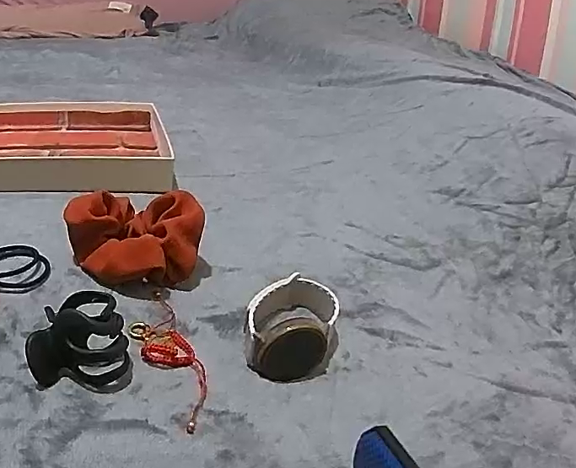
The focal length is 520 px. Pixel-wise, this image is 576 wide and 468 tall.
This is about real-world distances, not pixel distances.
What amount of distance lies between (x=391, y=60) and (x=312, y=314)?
74.3 cm

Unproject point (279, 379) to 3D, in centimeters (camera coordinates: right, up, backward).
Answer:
(-0.3, -8.5, -29.9)

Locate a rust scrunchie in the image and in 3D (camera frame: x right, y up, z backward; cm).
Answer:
(137, 237), at (-9.9, -0.2, -33.3)

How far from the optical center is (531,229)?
508 mm

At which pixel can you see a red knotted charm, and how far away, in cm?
(173, 355), 28.0 cm

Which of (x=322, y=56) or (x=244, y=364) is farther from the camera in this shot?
(x=322, y=56)

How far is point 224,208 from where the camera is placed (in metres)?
0.479

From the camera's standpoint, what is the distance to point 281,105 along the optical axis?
0.907 metres

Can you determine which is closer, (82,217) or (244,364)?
(244,364)

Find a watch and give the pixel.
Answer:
(291,330)

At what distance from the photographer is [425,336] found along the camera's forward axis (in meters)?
0.361

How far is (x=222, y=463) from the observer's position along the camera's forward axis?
22.5 centimetres

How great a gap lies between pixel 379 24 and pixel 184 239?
158.4cm

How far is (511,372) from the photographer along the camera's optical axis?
13.28 inches

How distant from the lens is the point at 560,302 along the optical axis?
17.01 inches

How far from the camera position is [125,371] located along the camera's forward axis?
0.257 m

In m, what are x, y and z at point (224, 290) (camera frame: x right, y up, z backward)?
(-0.044, -0.039, -0.361)

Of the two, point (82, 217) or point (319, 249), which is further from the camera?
point (319, 249)

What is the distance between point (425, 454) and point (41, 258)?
0.279 m

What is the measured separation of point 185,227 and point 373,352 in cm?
14.9
